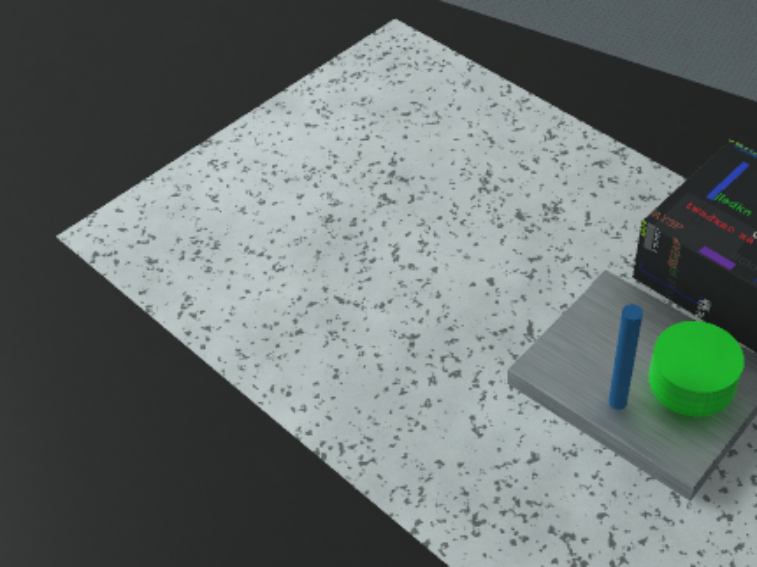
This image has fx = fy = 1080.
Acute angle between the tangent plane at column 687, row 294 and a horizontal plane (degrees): 90
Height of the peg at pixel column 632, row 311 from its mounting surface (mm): 63
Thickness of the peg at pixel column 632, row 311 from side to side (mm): 8
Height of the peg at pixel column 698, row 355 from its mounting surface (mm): 19
